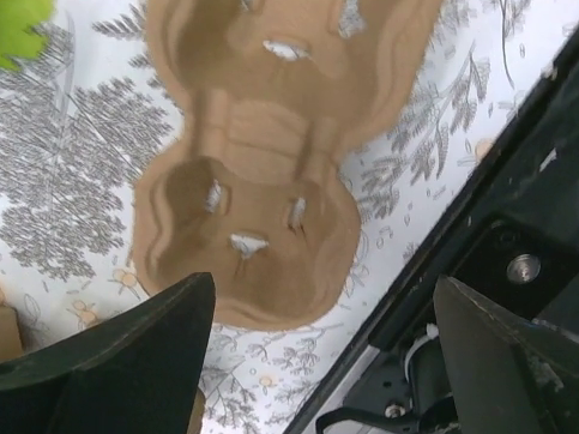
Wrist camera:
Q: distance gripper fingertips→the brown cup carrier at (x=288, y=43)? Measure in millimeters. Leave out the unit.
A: 124
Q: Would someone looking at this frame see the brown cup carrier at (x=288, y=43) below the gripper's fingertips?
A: no
